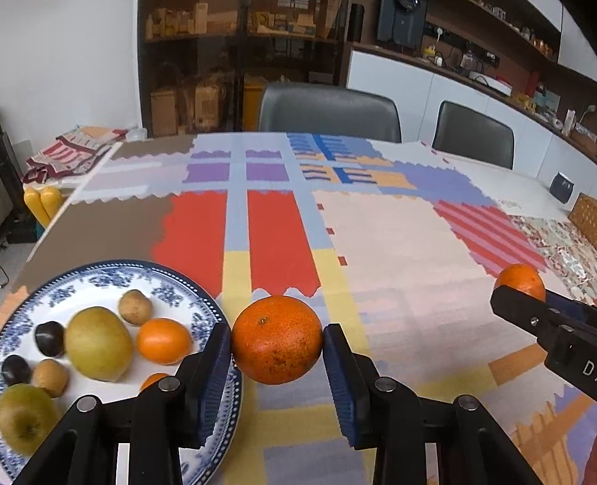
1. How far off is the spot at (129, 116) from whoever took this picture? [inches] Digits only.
48
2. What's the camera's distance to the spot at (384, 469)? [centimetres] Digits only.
4
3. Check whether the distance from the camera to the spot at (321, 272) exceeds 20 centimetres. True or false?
true
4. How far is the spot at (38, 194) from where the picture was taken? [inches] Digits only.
29
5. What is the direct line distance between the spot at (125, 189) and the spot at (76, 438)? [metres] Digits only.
0.38
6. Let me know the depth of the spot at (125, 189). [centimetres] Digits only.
34
